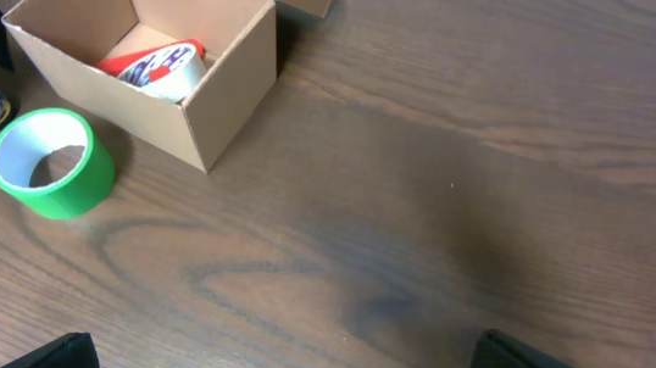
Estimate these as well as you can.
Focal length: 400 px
how far sideways is the box near (72, 32) from the tool tip
Roughly is fine.
208 millimeters to the left
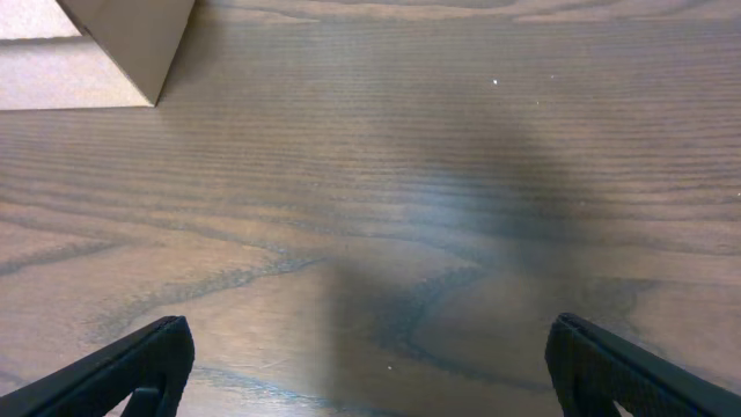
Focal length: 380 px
how far sideways is the box near (86, 48) from the tool tip
Roughly is fine.
155 millimeters to the left
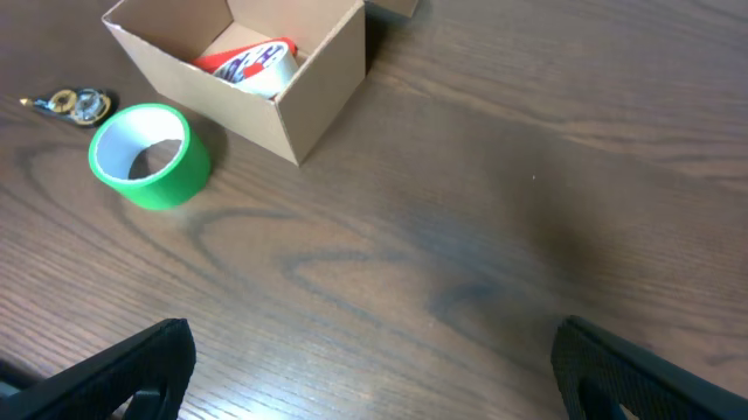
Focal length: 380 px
how far sideways is the green tape roll near (146, 124) from the tool tip
Roughly is fine.
219 millimeters to the left
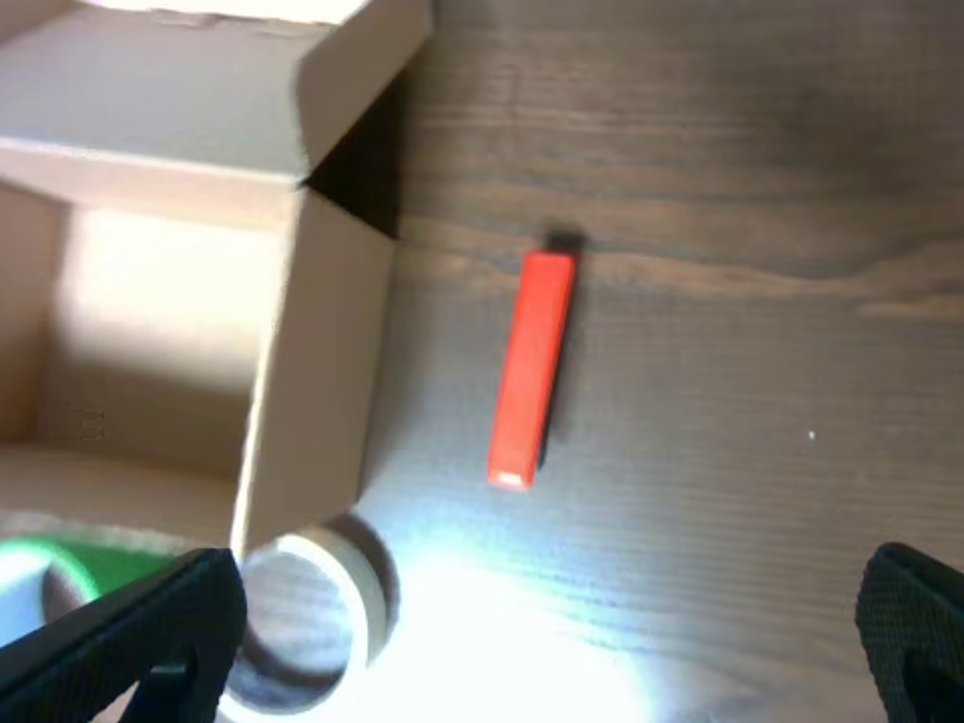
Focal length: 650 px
how far sideways is the green tape roll near (27, 579) from the tool tip
Roughly is fine.
264 millimeters to the left
